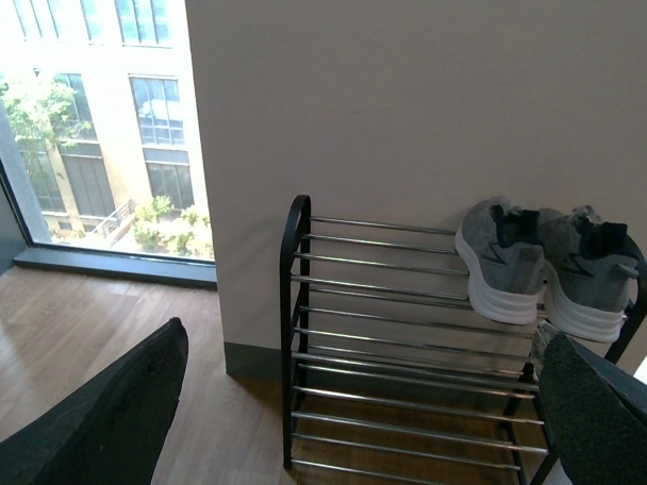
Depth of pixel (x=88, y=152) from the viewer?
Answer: 1239 mm.
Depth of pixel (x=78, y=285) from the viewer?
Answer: 1372 mm.
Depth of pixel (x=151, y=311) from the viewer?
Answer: 1260 mm.
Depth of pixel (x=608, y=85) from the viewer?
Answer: 556 mm.
